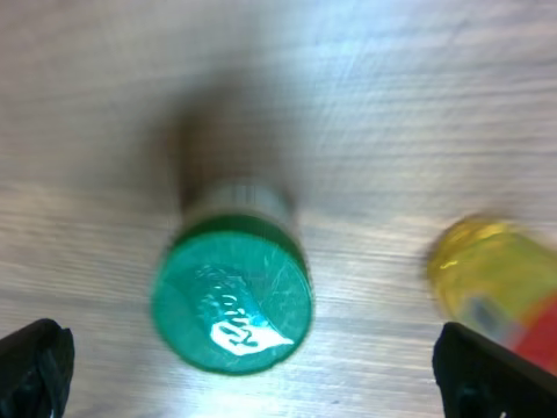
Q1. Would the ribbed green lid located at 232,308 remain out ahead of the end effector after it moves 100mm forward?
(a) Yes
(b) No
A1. b

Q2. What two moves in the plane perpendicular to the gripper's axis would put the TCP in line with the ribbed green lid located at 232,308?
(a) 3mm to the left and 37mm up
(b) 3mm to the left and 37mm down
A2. b

